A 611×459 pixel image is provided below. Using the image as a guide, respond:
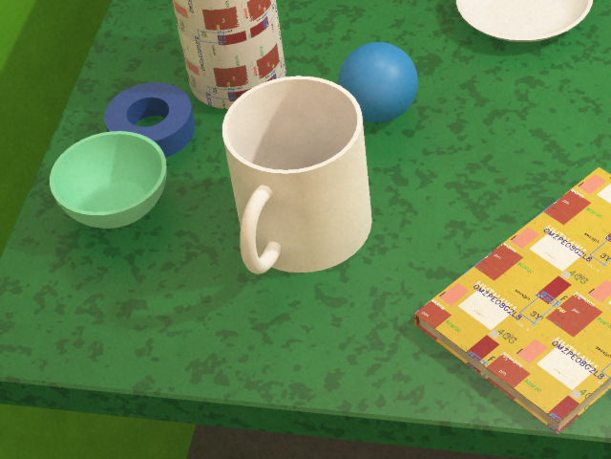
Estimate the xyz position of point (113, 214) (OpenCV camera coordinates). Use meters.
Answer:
(-0.131, -0.010, 1.005)

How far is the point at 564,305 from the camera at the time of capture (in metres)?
0.939

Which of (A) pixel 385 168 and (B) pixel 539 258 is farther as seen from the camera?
(A) pixel 385 168

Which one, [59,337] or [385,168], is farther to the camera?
[385,168]

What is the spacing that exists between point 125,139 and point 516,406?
0.346 meters

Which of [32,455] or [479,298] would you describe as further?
[32,455]

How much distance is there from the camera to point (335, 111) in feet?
3.264

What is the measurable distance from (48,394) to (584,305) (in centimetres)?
35.0

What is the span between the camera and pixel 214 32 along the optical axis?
41.39 inches

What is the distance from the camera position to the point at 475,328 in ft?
3.063

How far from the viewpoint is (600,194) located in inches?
39.39

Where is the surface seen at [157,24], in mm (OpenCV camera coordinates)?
(-119, -165, 1191)

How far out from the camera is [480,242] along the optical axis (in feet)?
3.279

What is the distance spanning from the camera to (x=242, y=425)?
0.946m

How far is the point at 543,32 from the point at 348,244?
0.856ft

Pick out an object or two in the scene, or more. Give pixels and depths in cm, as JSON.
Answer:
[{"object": "mug", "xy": [302, 201], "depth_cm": 94.6}]

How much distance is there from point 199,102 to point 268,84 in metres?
0.148

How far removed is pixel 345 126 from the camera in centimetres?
99.8
